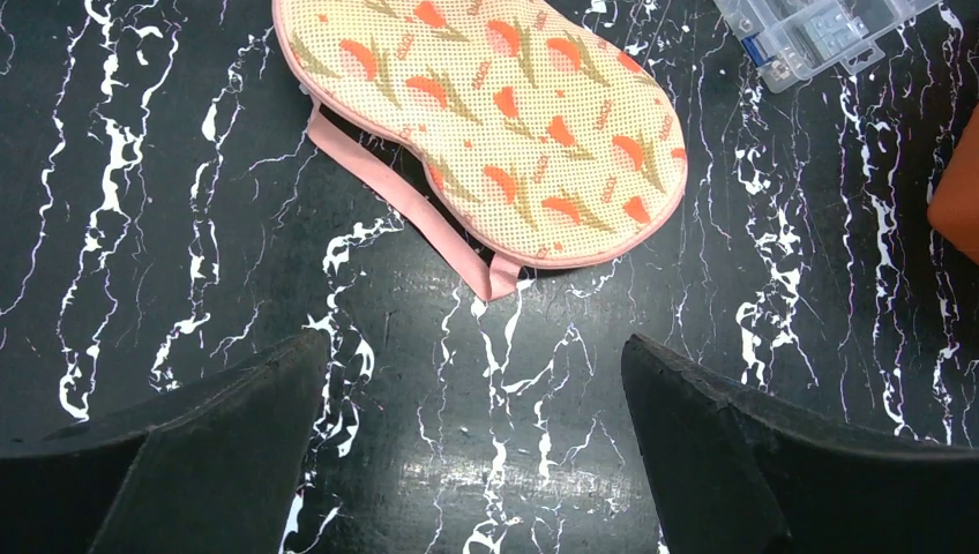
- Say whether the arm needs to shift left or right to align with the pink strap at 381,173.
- Left.
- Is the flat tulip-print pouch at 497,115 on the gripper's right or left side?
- Right.
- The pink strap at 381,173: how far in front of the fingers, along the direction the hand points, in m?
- Approx. 0.207 m.
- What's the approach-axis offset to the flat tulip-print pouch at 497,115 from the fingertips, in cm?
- Approx. 22.1 cm.
